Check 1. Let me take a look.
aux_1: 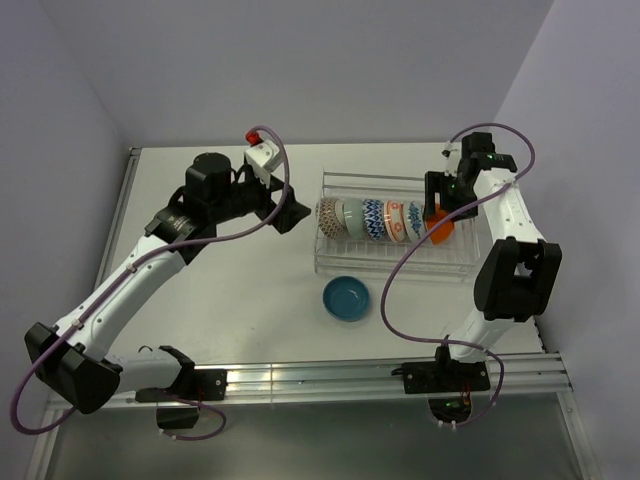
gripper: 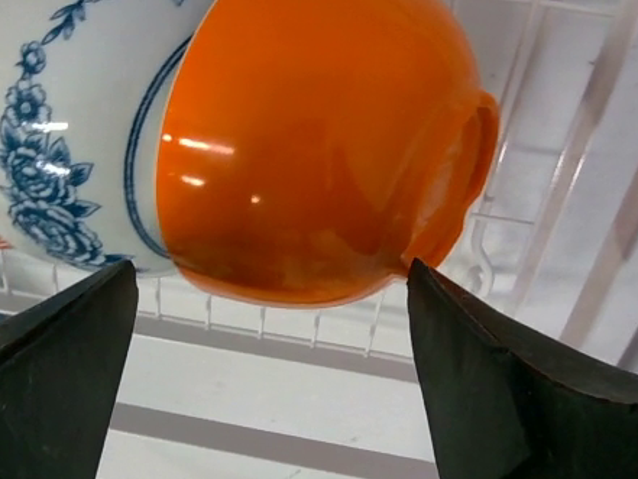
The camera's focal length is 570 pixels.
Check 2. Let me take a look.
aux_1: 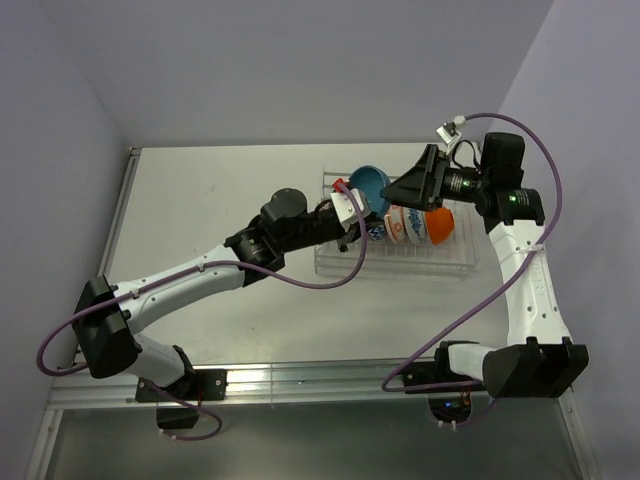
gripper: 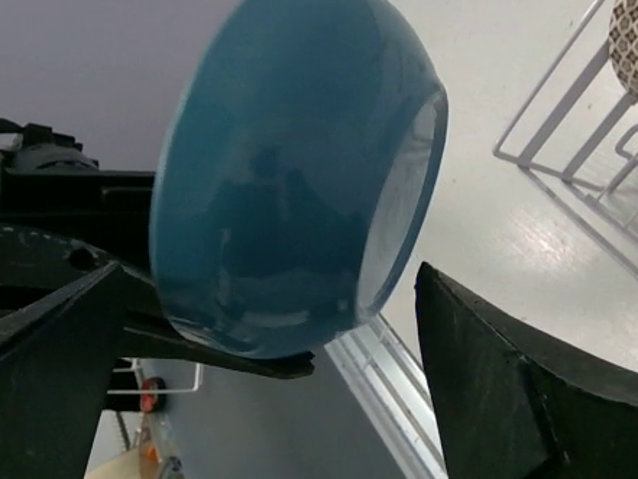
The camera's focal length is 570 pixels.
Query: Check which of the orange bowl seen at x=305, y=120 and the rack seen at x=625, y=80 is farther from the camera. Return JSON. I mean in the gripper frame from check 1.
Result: {"answer": "rack"}
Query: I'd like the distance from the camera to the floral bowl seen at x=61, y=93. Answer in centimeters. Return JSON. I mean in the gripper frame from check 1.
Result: {"answer_cm": 12.7}
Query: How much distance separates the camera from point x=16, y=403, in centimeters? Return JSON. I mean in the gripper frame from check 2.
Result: {"answer_cm": 9.0}
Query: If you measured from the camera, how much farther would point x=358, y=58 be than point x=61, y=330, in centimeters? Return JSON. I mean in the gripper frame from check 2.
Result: {"answer_cm": 2.3}
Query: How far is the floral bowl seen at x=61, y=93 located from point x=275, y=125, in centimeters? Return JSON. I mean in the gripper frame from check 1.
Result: {"answer_cm": 5.1}
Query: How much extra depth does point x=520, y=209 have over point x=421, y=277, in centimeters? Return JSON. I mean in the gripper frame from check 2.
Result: {"answer_cm": 35.5}
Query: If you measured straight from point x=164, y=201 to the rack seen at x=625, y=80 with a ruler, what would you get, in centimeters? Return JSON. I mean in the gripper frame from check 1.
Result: {"answer_cm": 20.7}
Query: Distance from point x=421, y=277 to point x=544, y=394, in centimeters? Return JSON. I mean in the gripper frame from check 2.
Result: {"answer_cm": 7.0}
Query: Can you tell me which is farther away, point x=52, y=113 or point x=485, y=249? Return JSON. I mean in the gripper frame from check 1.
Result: {"answer": "point x=485, y=249"}
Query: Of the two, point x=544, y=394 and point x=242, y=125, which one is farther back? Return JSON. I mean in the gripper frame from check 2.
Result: {"answer": "point x=242, y=125"}
